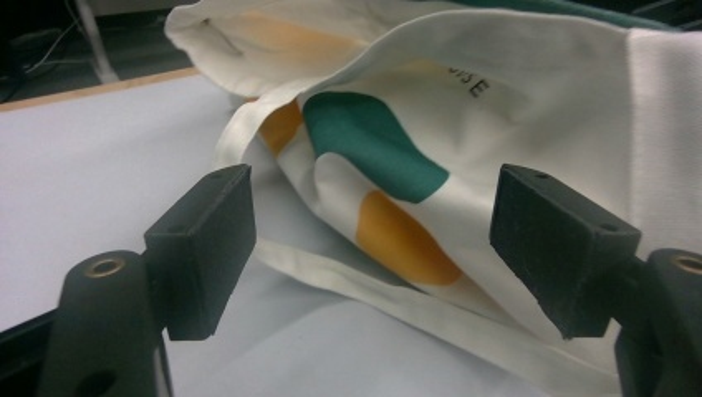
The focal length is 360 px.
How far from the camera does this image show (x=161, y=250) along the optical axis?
71 millimetres

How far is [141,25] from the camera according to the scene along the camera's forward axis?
1759 millimetres

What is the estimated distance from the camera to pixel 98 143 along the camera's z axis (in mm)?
325

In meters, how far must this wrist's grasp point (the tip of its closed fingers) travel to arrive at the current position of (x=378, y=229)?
0.123

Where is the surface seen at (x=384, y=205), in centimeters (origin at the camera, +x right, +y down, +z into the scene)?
(2.1, 0.4, 22.7)

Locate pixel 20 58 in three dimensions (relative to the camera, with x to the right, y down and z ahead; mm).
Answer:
(-1338, -568, 1447)

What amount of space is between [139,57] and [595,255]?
2.013 metres

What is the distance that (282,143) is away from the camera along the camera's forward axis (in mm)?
278

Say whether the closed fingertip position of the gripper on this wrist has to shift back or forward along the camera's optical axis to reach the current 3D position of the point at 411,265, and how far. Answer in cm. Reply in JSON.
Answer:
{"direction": "forward", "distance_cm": 12.1}

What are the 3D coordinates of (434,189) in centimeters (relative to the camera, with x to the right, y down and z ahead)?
(4.4, -0.5, 19.2)

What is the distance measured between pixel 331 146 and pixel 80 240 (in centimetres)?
19.4

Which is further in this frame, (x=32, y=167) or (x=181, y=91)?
(x=181, y=91)

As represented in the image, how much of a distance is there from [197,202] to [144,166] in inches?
10.90

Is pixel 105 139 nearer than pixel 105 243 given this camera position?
No

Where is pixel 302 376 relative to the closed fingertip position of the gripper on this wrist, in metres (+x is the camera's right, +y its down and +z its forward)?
(-0.034, 0.112, 0.109)

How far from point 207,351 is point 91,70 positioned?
1.788 m

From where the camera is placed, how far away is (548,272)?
86 millimetres

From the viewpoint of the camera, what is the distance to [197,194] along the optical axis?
8.7cm

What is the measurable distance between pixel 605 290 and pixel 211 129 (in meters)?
0.362

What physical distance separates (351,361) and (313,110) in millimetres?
166

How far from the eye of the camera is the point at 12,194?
10.71 inches

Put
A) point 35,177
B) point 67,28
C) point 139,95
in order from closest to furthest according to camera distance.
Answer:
point 35,177 → point 139,95 → point 67,28

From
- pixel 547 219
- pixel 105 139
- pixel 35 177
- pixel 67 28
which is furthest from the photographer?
pixel 67 28

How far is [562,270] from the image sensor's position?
0.081m

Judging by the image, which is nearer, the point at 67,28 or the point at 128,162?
the point at 128,162

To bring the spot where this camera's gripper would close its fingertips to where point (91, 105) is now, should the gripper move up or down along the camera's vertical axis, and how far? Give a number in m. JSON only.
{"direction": "up", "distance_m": 0.091}

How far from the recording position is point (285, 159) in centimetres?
27.2
